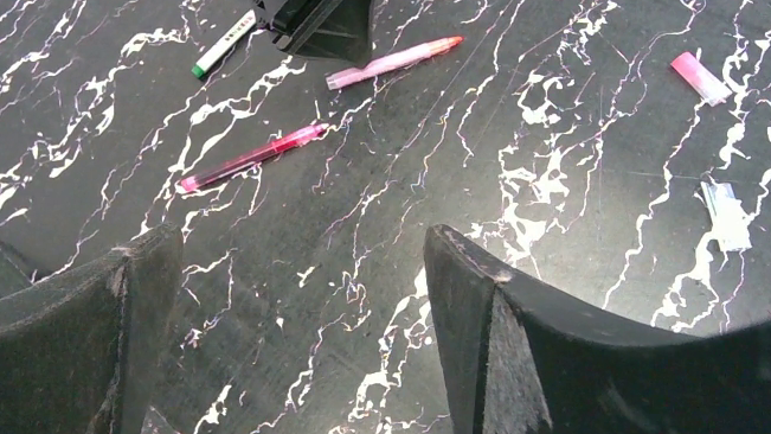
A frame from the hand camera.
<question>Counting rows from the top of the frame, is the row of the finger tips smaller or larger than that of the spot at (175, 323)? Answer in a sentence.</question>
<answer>The row number is smaller for the finger tips.</answer>
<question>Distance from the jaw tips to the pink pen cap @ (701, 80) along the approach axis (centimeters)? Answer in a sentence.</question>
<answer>Along the tool axis, the pink pen cap @ (701, 80) sits beyond the tool tip by 17.8 cm.</answer>
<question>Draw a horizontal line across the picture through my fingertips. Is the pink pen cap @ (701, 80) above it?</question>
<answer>Yes.</answer>
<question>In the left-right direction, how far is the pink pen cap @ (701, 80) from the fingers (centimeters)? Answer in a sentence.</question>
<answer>The TCP must translate sideways to align with the pink pen cap @ (701, 80), by 25.7 cm right.</answer>
